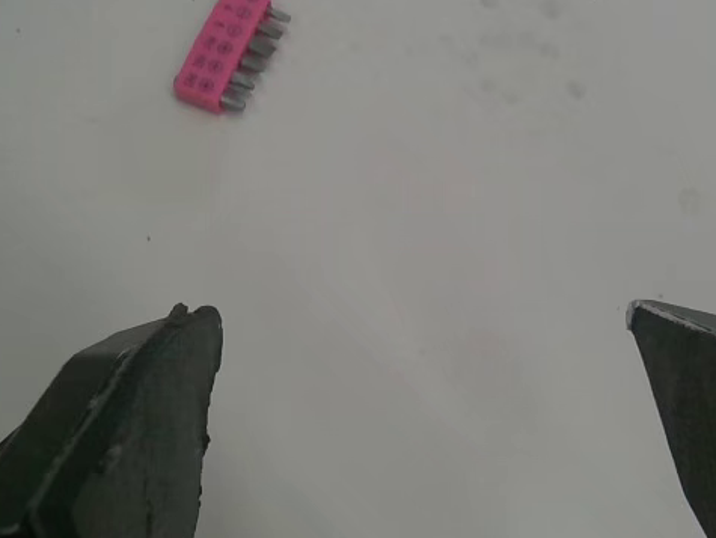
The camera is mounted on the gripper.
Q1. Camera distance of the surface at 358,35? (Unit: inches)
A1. Roughly 8.6 in.

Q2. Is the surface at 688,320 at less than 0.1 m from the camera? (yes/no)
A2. Yes

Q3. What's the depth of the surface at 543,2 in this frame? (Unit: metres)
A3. I'd say 0.234 m.

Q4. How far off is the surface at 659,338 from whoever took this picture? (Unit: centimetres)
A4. 8.9 cm or so.

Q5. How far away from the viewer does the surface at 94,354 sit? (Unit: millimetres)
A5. About 72 mm.

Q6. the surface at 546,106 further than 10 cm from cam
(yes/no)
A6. Yes

